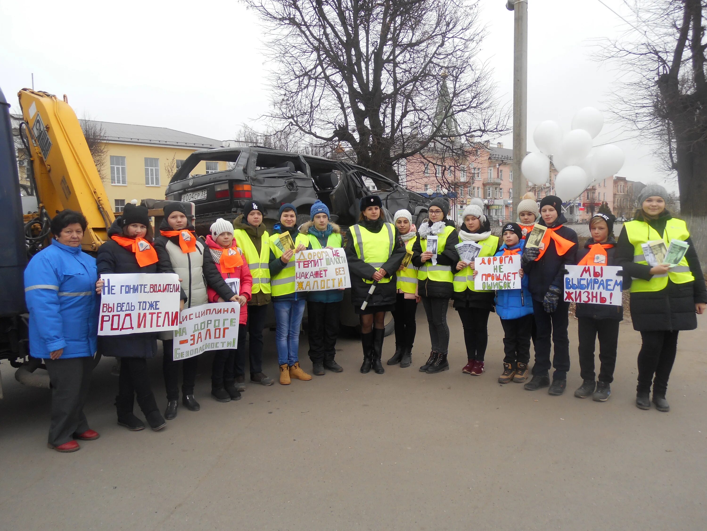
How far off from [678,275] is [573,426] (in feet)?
5.26

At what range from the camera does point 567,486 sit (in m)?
3.05

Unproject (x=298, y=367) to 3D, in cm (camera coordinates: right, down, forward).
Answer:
(-62, 114, 534)

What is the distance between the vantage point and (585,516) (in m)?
2.73

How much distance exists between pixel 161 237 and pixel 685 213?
1391 centimetres

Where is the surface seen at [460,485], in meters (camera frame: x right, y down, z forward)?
(0.70, 1.43, 3.09)

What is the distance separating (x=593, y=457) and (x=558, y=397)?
1217mm

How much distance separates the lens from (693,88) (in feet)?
39.4

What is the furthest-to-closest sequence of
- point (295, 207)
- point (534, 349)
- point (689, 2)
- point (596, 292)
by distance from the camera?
point (689, 2)
point (295, 207)
point (534, 349)
point (596, 292)

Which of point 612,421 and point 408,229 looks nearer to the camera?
point 612,421

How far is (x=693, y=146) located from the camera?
12219 mm

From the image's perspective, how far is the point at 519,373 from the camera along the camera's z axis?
5.12 m

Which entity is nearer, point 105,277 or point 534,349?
point 105,277

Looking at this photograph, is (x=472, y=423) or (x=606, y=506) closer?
(x=606, y=506)

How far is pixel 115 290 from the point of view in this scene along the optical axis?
12.2 ft

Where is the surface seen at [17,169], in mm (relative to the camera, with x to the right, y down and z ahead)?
(-2706, -772, 3824)

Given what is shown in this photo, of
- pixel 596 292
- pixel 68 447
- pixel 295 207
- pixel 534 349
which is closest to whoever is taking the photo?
pixel 68 447

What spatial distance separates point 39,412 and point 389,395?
332cm

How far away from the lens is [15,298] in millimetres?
3680

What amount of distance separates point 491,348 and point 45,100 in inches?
235

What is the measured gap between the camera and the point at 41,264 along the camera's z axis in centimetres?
349

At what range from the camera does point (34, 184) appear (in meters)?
4.96

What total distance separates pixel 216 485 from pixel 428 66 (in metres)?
14.8
